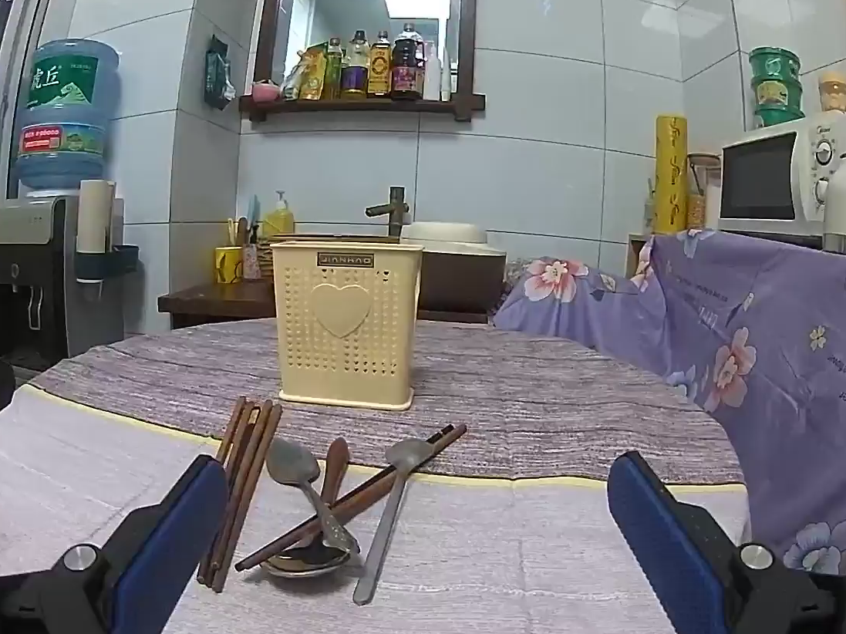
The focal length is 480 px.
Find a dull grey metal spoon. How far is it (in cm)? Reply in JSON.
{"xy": [289, 463], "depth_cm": 31.5}
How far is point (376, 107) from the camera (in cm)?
132.7
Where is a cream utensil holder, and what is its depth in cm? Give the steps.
Pixel: (345, 299)
Edges: (277, 318), (413, 328)
Size in the image = √((413 - 277)² + (328 - 318)²) = 136 px
Actual size ≈ 13.0 cm
Distance = focal length × actual size / size in the image = 480 × 13.0 / 136 = 45.9 cm
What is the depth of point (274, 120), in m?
1.386
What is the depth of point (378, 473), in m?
0.329
